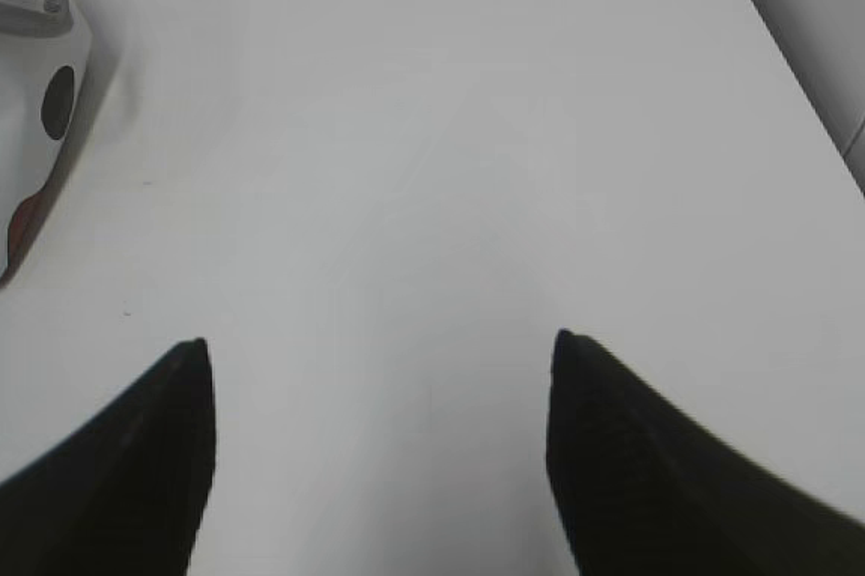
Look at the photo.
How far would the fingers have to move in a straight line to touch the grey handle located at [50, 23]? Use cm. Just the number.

41.2

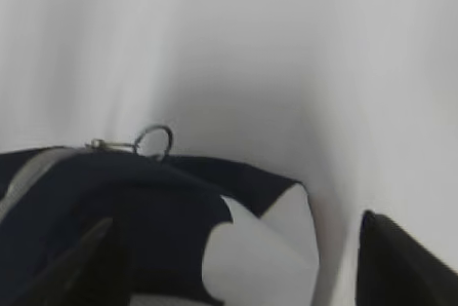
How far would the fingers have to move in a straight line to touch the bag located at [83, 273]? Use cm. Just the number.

4.1

